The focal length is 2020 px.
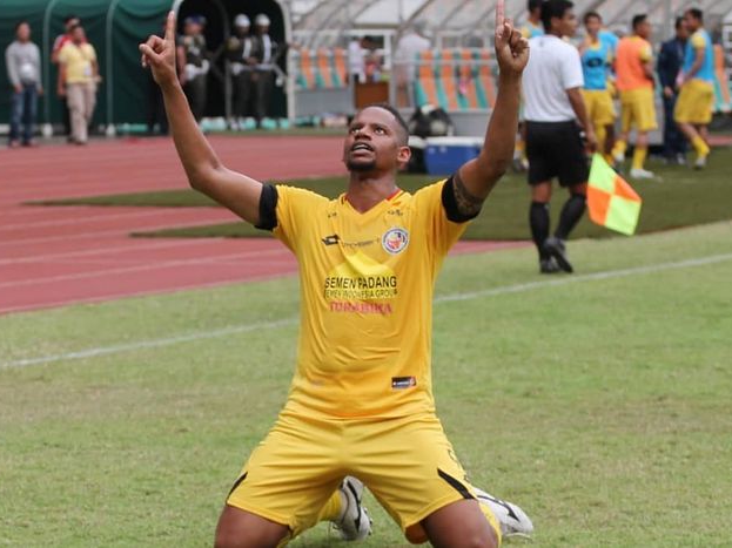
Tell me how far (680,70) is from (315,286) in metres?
23.1

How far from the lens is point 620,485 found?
25.9 ft

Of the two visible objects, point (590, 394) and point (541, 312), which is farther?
point (541, 312)

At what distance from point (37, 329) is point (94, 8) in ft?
96.8

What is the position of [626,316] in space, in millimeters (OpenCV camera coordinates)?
(1672, 271, 12942)

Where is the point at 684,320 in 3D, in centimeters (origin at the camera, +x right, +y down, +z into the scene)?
(200, 29, 1267)

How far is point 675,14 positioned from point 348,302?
99.4 ft

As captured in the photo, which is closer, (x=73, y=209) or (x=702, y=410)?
(x=702, y=410)

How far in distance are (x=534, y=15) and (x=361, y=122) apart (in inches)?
474

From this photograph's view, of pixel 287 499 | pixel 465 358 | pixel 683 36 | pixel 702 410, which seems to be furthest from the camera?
pixel 683 36

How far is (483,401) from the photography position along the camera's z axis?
32.5 feet

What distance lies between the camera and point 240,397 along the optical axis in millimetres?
10178

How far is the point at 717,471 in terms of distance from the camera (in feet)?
26.6

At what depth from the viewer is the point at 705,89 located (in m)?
27.8

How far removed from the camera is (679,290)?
46.8ft

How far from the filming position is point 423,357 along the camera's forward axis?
6.59 m

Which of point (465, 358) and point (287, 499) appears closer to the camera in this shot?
point (287, 499)

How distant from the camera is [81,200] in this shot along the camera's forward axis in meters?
24.2

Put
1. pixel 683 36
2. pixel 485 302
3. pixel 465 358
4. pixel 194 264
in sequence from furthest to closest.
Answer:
1. pixel 683 36
2. pixel 194 264
3. pixel 485 302
4. pixel 465 358

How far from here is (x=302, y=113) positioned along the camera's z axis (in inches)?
1840

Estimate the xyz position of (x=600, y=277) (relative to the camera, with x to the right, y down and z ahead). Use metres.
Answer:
(1.77, 0.03, 15.21)

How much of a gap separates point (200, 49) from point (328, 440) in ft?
115

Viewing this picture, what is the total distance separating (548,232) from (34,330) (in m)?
4.57
